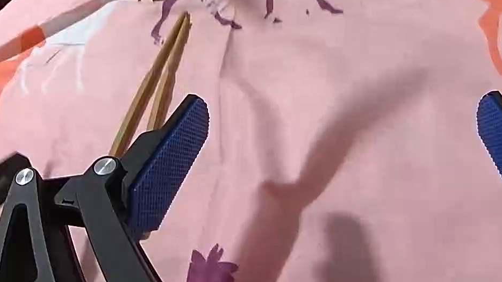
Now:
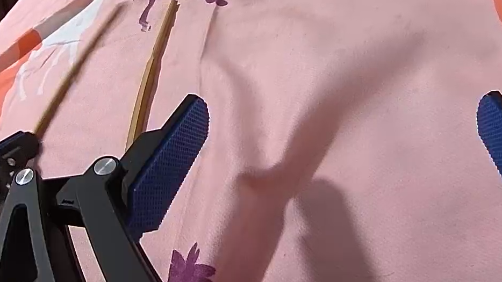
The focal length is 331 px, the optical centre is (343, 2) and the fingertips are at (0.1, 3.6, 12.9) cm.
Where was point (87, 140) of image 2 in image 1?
[95, 143]
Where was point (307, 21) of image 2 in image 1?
[320, 51]
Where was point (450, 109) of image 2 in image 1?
[449, 139]
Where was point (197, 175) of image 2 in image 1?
[217, 182]
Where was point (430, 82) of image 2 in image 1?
[431, 114]
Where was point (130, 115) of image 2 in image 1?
[144, 123]
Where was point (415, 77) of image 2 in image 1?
[418, 109]
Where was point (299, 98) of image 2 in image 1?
[315, 121]
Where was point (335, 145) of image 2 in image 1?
[346, 163]
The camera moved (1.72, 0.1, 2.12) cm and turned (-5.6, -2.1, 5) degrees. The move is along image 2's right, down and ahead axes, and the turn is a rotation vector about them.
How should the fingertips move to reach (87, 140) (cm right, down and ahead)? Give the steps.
In image 1: (95, 143)
Lens distortion: too large to triangulate
Estimated depth ≈ 15.4 cm
Right of the camera ≈ -16.7 cm
Down from the camera ≈ 9.0 cm
Offset = (right, down, depth) - fingertips = (-16.7, 9.0, 15.4) - (0.1, 3.6, 12.9) = (-16.8, 5.4, 2.5) cm
Is that point where the fingertips would close? no
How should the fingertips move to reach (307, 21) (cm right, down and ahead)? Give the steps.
In image 1: (320, 51)
Lens distortion: small
Without the rotation = (320, 51) rotated by (5.6, 2.1, -5) degrees = (335, 20)
Parallax in x = 335 - 307 = 28 px
Pixels from centre = 335 - 343 = -8 px
Depth = (focal length × move right - pixels from centre × move ahead) / parallax = (331 × 1.72 - (-8) × 2.12) / 28 = (569.32 - (-16.96)) / 28 = 586.28 / 28 = 20.9 cm
Right of the camera = (x - centre x) × depth / focal length = (307 - 343) × 20.9 / 331 = -2.3 cm
Down from the camera = (y - centre y) × depth / focal length = (21 - 2) × 20.9 / 331 = 1.2 cm
Offset = (right, down, depth) - fingertips = (-2.3, 1.2, 20.9) - (0.1, 3.6, 12.9) = (-2.4, -2.4, 8.0) cm
Is that point where the fingertips would close? no
